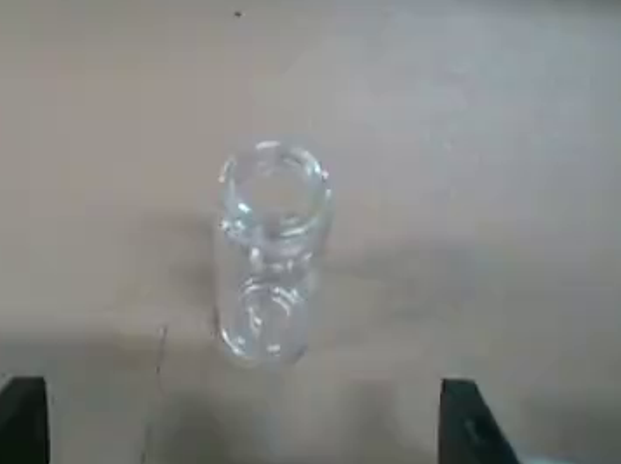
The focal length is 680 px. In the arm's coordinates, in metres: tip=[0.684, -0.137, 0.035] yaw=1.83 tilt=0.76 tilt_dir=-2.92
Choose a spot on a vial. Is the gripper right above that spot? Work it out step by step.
Vial: pixel (270, 252)
Going straight down, the gripper lands at: (249, 429)
Offset right in the image ~ 0.005 m
Offset up in the image ~ 0.037 m
Image right, in the arm's axes = (cos(yaw), sin(yaw)) = (cos(1.83), sin(1.83)) = (-0.256, 0.967)
Image up, in the arm's axes = (-sin(yaw), cos(yaw)) = (-0.967, -0.256)
Move = offset right * image right + offset up * image up = 0.005 * (-0.256, 0.967) + 0.037 * (-0.967, -0.256) = (-0.037, -0.005) m
New position = tip + move = (0.684, -0.137) + (-0.037, -0.005) = (0.647, -0.142) m
Distance to move = sqrt((-0.037)**2 + (-0.005)**2) = 0.037 m
Lined up (within 0.02 m)? 0.037 >= 0.02, so no
